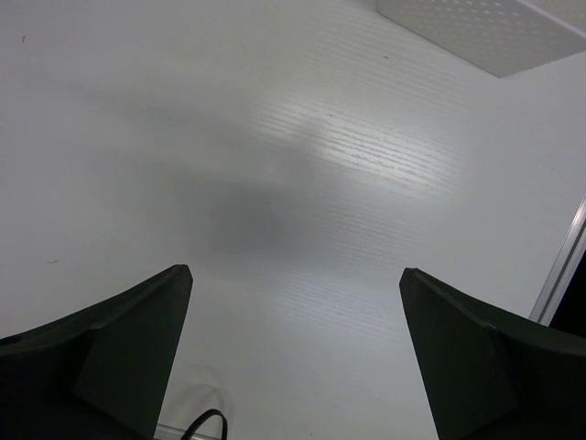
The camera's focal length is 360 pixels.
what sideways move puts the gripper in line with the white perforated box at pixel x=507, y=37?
right 13.8 centimeters
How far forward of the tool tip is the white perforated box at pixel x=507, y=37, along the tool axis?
15.9 centimeters
